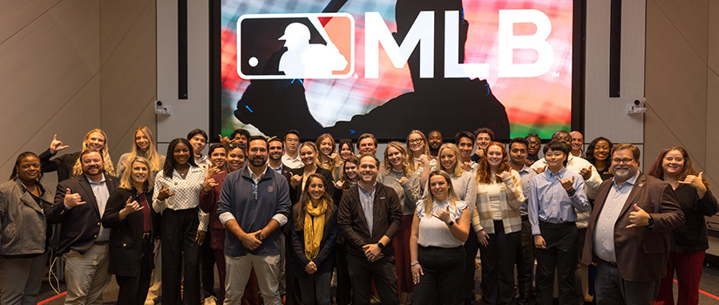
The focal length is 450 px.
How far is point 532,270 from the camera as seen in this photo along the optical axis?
489 cm

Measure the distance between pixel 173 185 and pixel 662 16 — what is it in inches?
294

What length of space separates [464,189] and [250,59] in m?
4.60

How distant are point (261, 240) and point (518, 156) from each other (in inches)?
109

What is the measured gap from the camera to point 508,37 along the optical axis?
7074 millimetres

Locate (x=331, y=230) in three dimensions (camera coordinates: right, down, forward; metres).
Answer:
(-0.26, 0.72, 4.17)

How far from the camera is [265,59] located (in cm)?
737

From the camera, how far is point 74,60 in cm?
723

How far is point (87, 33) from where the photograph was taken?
751 cm

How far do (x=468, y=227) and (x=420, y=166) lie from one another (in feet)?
4.01

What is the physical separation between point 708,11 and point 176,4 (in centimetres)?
851

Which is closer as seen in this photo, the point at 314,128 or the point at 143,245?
the point at 143,245

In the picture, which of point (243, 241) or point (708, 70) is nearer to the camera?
point (243, 241)

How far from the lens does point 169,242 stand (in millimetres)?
4250

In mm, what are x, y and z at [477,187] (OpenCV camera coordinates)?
(1150, 345, 4414)

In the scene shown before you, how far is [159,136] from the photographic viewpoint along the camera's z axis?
7602mm

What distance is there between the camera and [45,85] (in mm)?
6668

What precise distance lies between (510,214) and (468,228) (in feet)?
2.75

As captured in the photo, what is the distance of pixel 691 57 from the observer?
705cm

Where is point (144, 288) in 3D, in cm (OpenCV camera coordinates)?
(-197, 124, 414)
